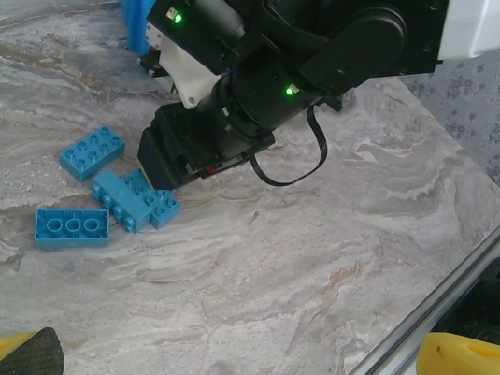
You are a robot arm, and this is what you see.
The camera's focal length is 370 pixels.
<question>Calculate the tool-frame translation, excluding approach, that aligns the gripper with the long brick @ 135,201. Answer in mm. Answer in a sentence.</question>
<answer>The in-plane displacement from the gripper axis to the long brick @ 135,201 amounts to 99 millimeters to the left and 72 millimeters down.</answer>
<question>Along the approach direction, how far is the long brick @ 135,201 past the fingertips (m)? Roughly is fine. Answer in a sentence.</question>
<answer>Only counting the approach direction, the long brick @ 135,201 is forward of the fingertip plane by 0.26 meters.</answer>
